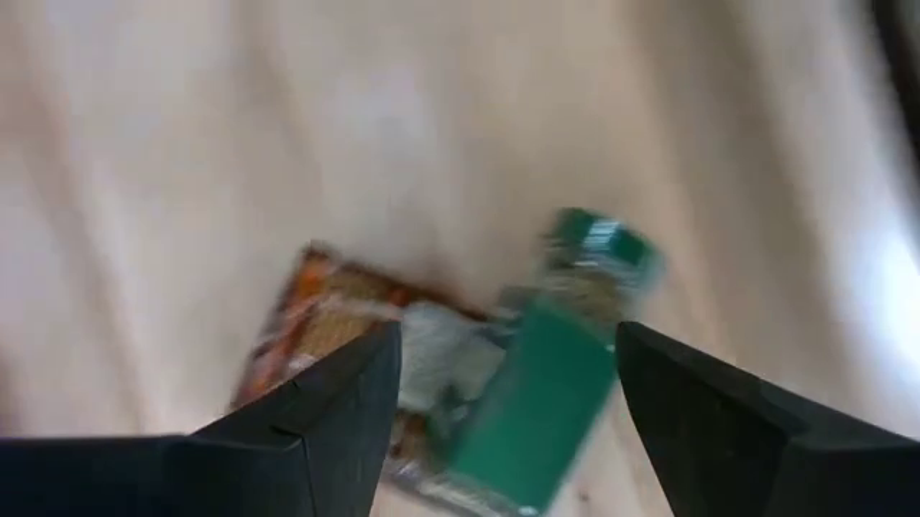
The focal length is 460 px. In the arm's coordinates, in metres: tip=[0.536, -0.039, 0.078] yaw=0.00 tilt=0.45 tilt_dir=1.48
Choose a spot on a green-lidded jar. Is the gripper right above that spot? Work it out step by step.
Green-lidded jar: at (554, 379)
Where the gripper would land: (483, 322)
Offset right in the image: about 0.020 m
Offset up in the image: about -0.017 m
Image right, in the arm's axes = (cos(yaw), sin(yaw)) = (cos(0.00), sin(0.00)) = (1.000, 0.000)
Image up, in the arm's axes = (-sin(yaw), cos(yaw)) = (0.000, 1.000)
Move = offset right * image right + offset up * image up = 0.020 * (1.000, 0.000) + (-0.017) * (0.000, 1.000) = (0.020, -0.017) m
Goal = tip + move = (0.536, -0.039) + (0.020, -0.017) = (0.556, -0.056) m
Length of the move = sqrt(0.020^2 + (-0.017)^2) = 0.026 m
Lined up (within 0.02 m)? 0.026 >= 0.02, so no
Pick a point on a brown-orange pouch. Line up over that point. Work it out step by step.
Brown-orange pouch: at (329, 319)
Where the gripper would land: (483, 322)
Offset right in the image: about -0.061 m
Offset up in the image: about 0.001 m
Image right, in the arm's axes = (cos(yaw), sin(yaw)) = (cos(0.00), sin(0.00)) = (1.000, 0.000)
Image up, in the arm's axes = (-sin(yaw), cos(yaw)) = (0.000, 1.000)
Move = offset right * image right + offset up * image up = -0.061 * (1.000, 0.000) + 0.001 * (0.000, 1.000) = (-0.061, 0.001) m
Goal = tip + move = (0.536, -0.039) + (-0.061, 0.001) = (0.475, -0.038) m
Length of the move = sqrt((-0.061)^2 + 0.001^2) = 0.061 m
Lined up before the move (within 0.02 m)? 0.061 >= 0.02, so no
